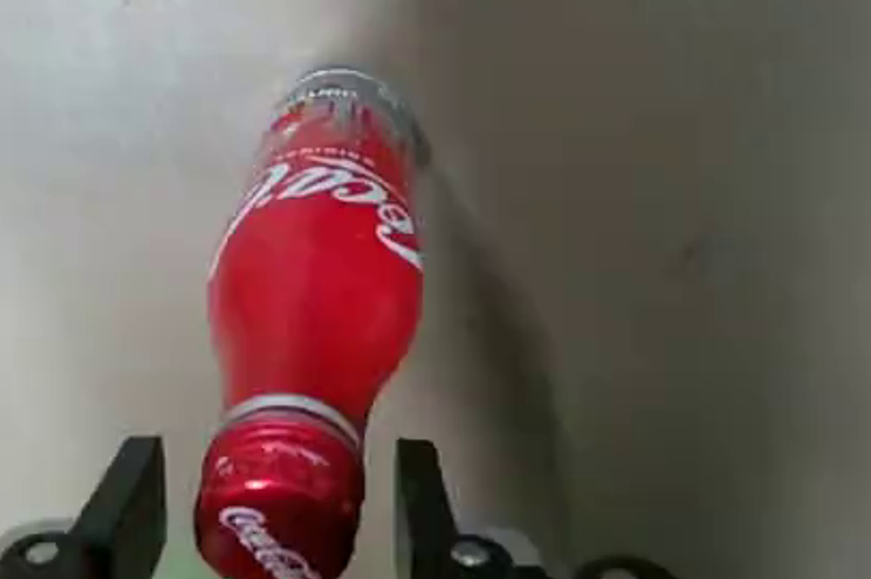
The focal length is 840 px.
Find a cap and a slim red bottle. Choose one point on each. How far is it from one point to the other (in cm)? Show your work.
Cap: at (282, 494), depth ≈ 13.1 cm
Slim red bottle: at (314, 286), depth ≈ 17.5 cm
Gap across the image ≈ 2.9 cm
Depth gap = 17.5 - 13.1 = 4.4 cm
Distance = √(gap across the image² + depth gap²) = √(2.9² + 4.4²) = 5.3 cm
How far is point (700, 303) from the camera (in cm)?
31.3
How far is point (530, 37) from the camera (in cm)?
27.6
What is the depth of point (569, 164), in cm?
29.3
